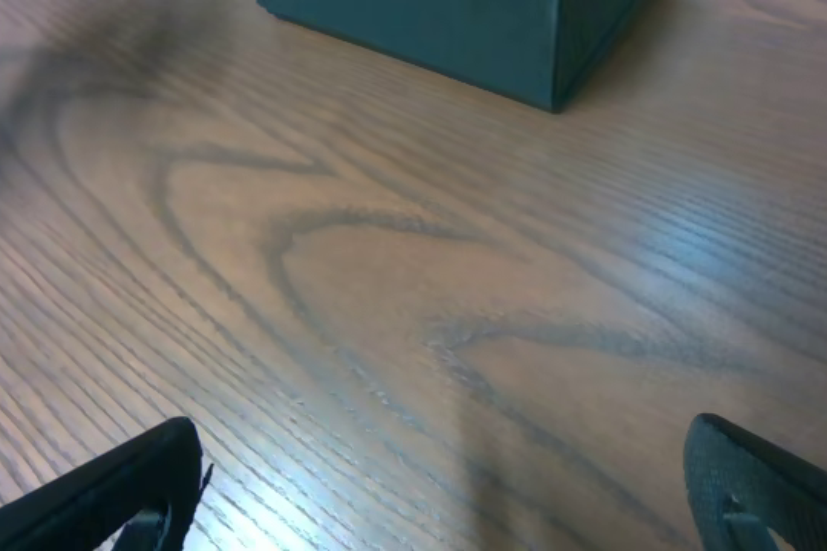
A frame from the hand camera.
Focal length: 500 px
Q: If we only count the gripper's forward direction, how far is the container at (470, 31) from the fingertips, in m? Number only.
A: 0.177
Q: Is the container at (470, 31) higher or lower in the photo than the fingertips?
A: higher
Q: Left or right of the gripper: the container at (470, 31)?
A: right
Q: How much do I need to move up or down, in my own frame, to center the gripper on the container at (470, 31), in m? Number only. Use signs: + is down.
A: -0.078
